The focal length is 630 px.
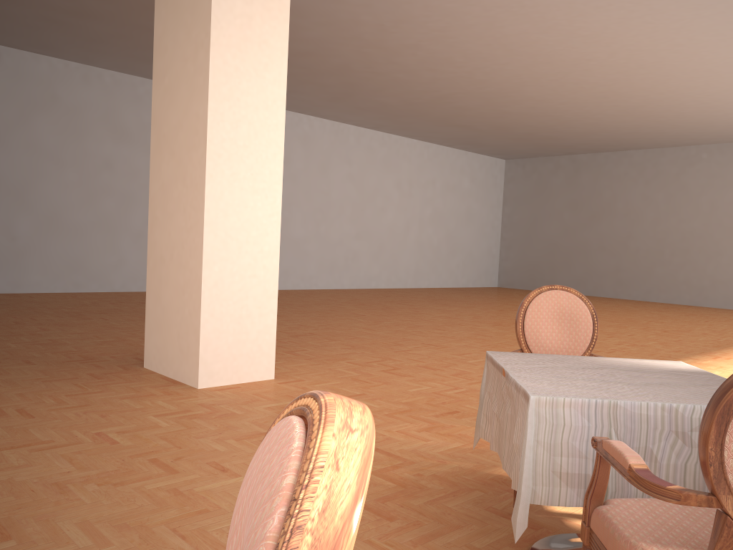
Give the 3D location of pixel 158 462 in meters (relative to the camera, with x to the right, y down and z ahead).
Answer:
(-0.98, 0.85, 3.00)

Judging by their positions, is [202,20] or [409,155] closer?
[202,20]

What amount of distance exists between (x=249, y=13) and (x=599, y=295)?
15200mm

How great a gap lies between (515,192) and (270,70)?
1590cm

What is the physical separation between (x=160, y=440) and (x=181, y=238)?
1.80 m

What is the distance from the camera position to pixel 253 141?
467cm

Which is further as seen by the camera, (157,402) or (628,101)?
(628,101)

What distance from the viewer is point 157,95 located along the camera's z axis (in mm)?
4964

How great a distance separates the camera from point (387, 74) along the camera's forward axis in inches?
423

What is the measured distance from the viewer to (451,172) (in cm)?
1815

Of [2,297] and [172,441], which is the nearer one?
[172,441]

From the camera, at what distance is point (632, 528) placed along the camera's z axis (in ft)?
4.96

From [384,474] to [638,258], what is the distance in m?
15.7

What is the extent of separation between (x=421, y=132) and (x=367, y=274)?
383 cm

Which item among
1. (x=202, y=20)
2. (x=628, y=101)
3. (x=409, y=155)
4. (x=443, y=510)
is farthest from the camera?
(x=409, y=155)

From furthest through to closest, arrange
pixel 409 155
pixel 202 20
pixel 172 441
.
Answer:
pixel 409 155
pixel 202 20
pixel 172 441

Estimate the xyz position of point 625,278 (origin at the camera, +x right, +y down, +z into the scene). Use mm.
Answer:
(6995, -102, 17160)

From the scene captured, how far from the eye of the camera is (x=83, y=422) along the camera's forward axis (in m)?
3.59

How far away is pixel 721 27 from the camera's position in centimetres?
788

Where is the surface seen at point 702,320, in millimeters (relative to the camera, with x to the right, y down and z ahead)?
(6327, 710, 11949)

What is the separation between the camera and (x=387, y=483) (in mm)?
2883

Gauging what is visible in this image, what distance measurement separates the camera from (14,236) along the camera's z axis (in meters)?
10.5

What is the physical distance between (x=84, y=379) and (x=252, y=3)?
2.99m
